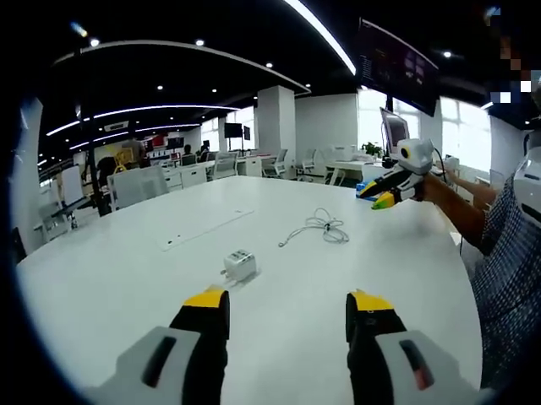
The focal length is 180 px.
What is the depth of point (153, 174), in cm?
115.7
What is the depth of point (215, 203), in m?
0.643
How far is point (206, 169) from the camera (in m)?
2.582
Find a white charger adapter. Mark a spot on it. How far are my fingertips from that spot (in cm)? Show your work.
Where the fingertips would meet: pixel (277, 276), depth ≈ 12.4 cm
White charger adapter: pixel (239, 263), depth ≈ 25.1 cm
Ahead = object depth - fingertip depth = 25.1 - 12.4 = 12.7 cm
Right of the fingertips ≈ -5.9 cm
Down from the fingertips ≈ 3.3 cm
Distance = √(ahead² + right² + down²) = √(12.7² + (-5.9)² + 3.3²) = 14.4 cm
